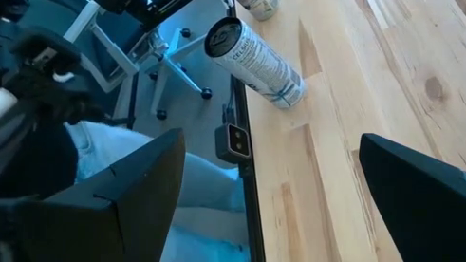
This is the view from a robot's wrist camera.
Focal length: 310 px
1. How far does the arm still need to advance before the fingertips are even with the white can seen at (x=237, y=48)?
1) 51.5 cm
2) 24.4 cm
2
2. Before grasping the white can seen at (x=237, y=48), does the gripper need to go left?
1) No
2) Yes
2
